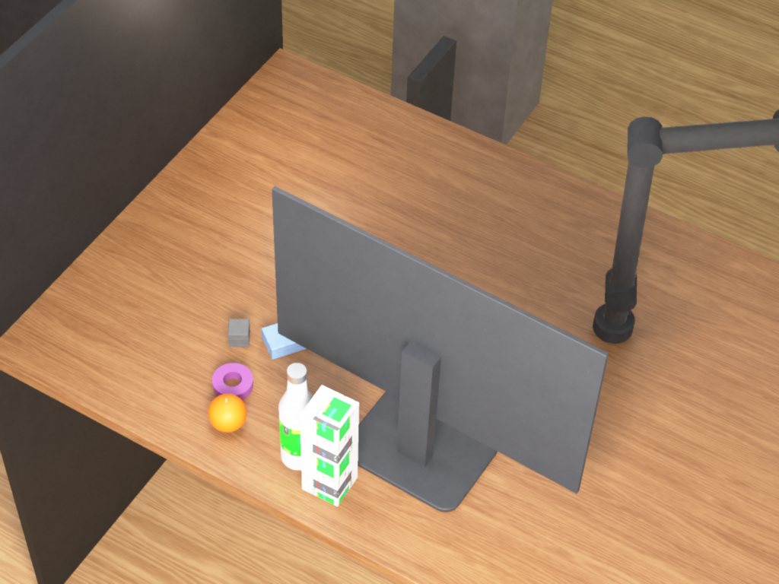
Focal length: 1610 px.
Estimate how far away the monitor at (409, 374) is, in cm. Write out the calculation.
True span ≈ 56.3 cm
Opposite edges: (277, 308), (584, 462)
Span in the image = √((584 − 277)² + (462 − 308)²) = 343 px
Depth = focal length × true span / span in the image = 1610 × 56.3 / 343 = 264.3 cm
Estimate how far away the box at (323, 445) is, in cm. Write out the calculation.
True span ≈ 9.2 cm
Opposite edges: (301, 445), (358, 446)
Span in the image = √((358 − 301)² + (446 − 445)²) = 57 px
Depth = focal length × true span / span in the image = 1610 × 9.2 / 57 = 259.9 cm
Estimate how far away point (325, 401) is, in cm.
246.4
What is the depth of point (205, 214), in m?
2.989
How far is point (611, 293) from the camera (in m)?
2.723
